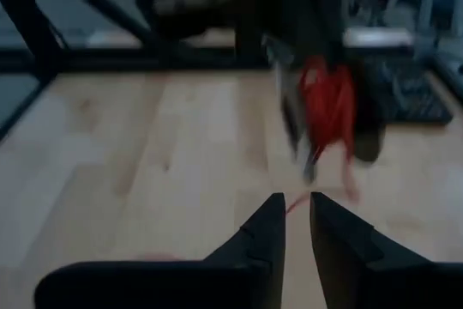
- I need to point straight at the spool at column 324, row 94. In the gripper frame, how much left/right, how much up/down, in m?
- Move 0.019 m right and 0.032 m up.
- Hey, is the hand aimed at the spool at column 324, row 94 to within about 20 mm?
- no
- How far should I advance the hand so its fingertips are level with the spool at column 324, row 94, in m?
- Looks like 0.065 m.
